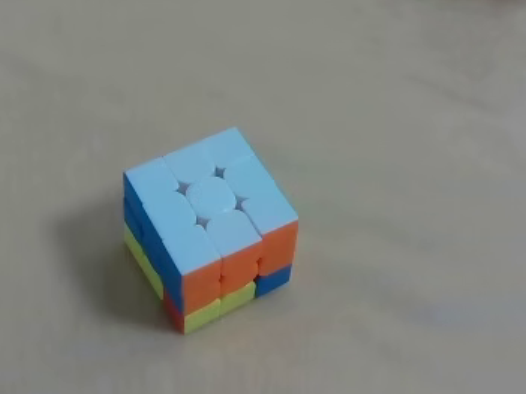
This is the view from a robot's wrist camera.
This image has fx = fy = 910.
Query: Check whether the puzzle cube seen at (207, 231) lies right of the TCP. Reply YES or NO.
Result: YES
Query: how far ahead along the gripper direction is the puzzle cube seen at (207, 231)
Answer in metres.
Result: 0.218
